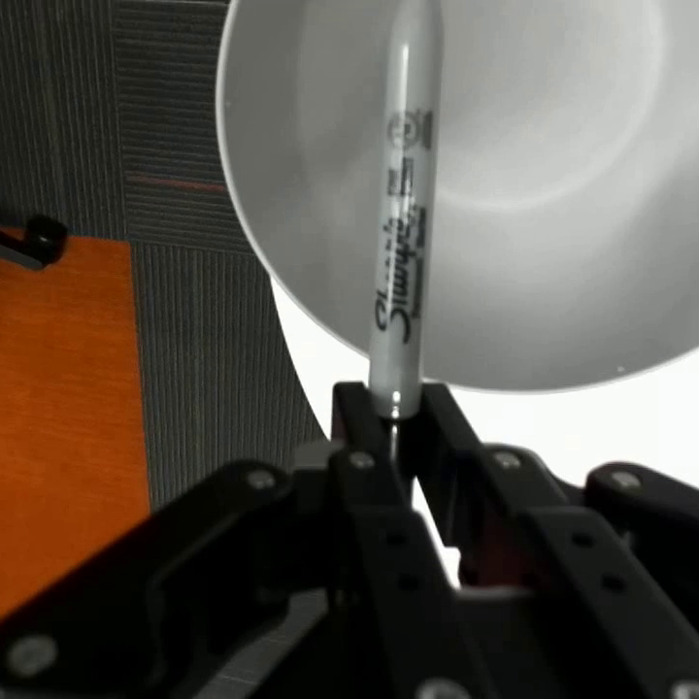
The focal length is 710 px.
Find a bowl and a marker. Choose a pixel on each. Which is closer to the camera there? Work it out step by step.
Bowl: at (605, 329), depth ≈ 23.3 cm
Marker: at (402, 213), depth ≈ 15.0 cm
Comparison: 15.0 < 23.3
Answer: marker
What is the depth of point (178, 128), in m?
1.031
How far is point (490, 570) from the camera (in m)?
0.116
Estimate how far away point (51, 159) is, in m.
1.102
